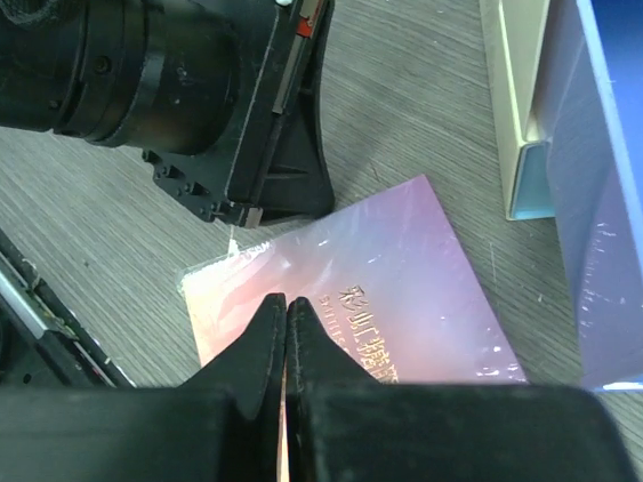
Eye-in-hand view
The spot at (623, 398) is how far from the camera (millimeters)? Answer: 216 mm
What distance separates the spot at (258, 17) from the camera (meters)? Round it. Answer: 0.17 m
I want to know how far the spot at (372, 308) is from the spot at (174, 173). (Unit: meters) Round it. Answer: 0.12 m
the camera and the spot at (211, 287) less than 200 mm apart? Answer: no
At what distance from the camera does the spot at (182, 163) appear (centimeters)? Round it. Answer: 20 cm
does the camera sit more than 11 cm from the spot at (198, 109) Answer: yes
